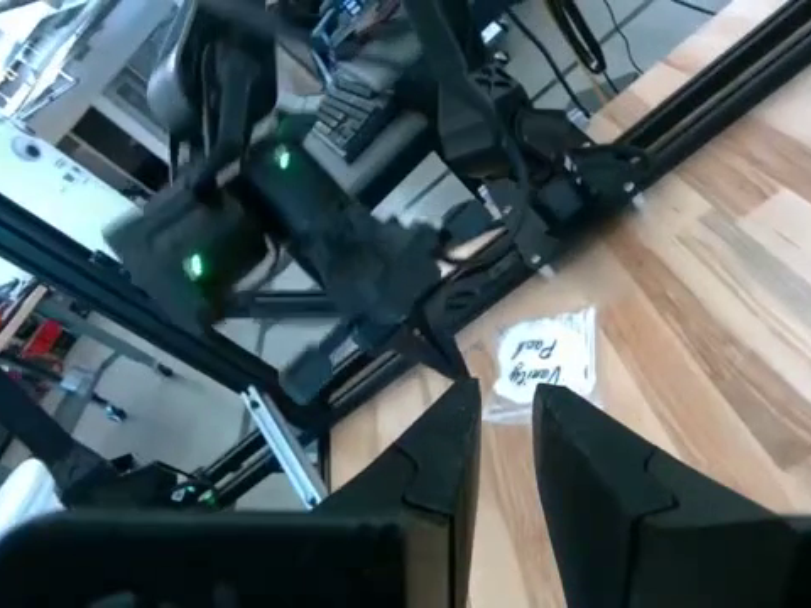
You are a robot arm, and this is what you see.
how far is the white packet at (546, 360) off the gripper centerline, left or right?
Right 6.7 cm.

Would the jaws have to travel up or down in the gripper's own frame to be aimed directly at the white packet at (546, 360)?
Down.

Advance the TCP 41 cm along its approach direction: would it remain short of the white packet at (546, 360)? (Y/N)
N.

